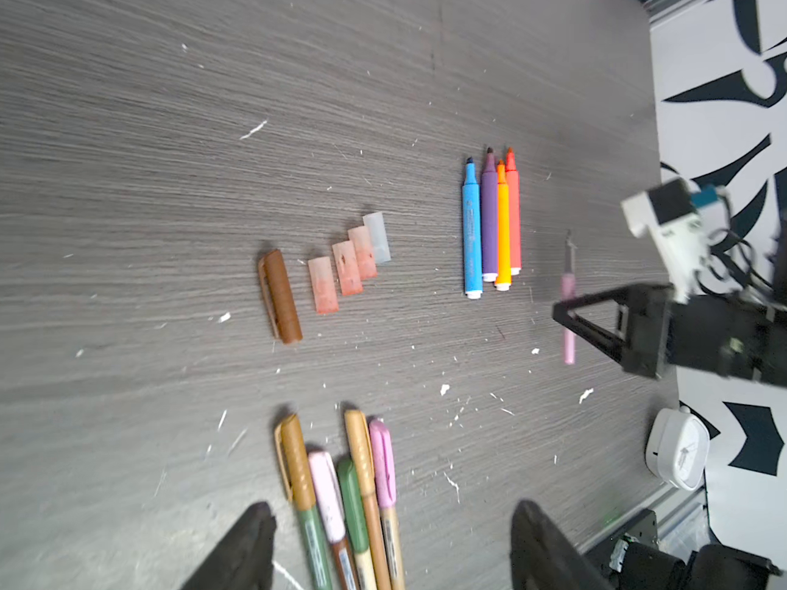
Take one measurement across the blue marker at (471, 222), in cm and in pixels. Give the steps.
Physical span ≈ 12.3 cm
Opposite edges: (470, 157), (474, 298)
Span in pixels = √((474 - 470)² + (298 - 157)²) = 141 px
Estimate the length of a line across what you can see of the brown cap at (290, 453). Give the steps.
Physical span ≈ 5.8 cm
Opposite edges: (283, 419), (304, 510)
Span in pixels = √((304 - 283)² + (510 - 419)²) = 93 px
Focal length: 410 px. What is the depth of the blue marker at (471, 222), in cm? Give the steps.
Depth = focal length · physical span / span in pixels = 410 · 12.3 / 141 = 35.8 cm
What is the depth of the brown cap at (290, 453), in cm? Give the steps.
Depth = focal length · physical span / span in pixels = 410 · 5.8 / 93 = 25.6 cm
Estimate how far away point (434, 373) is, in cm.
35.3
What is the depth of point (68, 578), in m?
0.20
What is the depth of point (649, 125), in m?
0.66
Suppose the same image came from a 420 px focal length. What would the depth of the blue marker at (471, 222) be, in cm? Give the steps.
Depth = focal length · physical span / span in pixels = 420 · 12.3 / 141 = 36.6 cm
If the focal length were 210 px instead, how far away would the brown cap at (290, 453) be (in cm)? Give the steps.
Depth = focal length · physical span / span in pixels = 210 · 5.8 / 93 = 13.1 cm
